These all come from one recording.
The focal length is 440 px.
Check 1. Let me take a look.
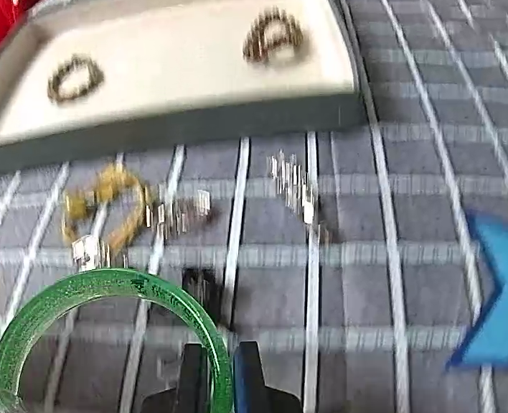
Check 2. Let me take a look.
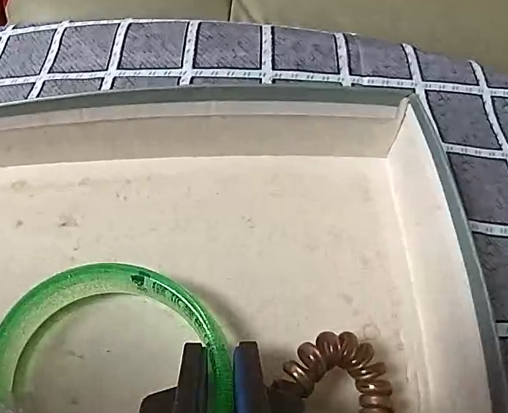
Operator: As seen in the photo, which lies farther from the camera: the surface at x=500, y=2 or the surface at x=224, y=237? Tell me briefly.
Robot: The surface at x=500, y=2 is the farther one.
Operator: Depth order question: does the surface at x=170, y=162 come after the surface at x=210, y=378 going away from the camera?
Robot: yes
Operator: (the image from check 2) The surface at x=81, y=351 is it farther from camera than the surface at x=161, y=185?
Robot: no
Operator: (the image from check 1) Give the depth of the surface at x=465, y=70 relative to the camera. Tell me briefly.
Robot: 28.9 cm, roughly.
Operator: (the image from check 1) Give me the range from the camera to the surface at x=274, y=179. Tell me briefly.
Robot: I'd estimate 24.0 cm.
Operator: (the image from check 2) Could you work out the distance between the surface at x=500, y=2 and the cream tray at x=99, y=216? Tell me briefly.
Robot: Straight line: 54.3 cm.
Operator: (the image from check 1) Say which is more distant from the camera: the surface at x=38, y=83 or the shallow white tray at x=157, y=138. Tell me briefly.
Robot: The surface at x=38, y=83 is further away.
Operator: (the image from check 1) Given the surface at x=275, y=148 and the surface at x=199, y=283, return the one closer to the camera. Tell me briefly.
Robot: Closer: the surface at x=199, y=283
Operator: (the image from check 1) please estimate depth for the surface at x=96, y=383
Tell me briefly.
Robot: It's roughly 17.7 cm from the lens.
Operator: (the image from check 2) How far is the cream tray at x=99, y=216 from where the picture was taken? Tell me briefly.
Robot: It's about 15.4 cm away.
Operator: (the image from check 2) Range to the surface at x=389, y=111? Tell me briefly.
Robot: It's roughly 15.3 cm from the lens.
